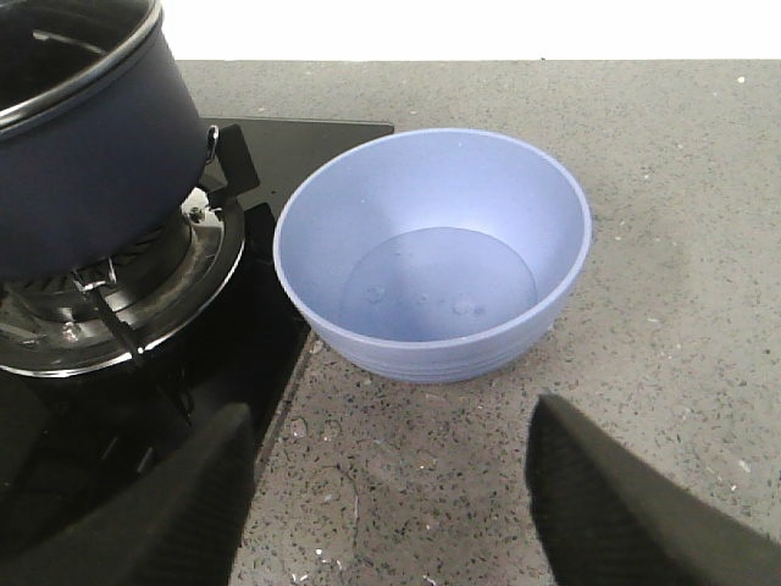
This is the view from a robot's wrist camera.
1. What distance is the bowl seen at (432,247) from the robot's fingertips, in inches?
9.3 inches.
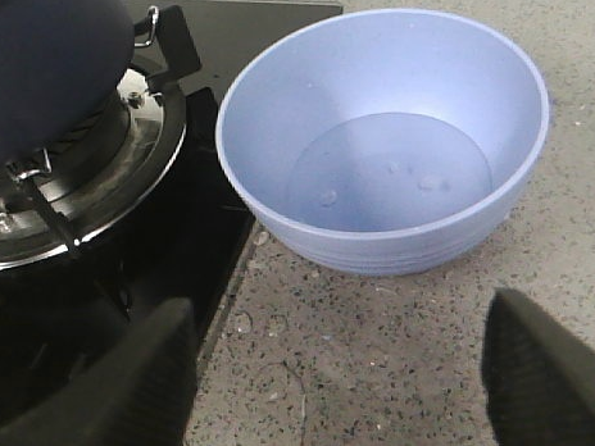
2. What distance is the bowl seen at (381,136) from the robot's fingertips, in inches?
9.3 inches.
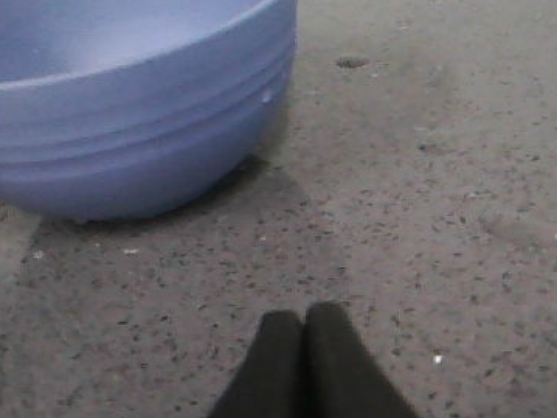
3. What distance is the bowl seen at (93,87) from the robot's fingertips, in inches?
4.8 inches.
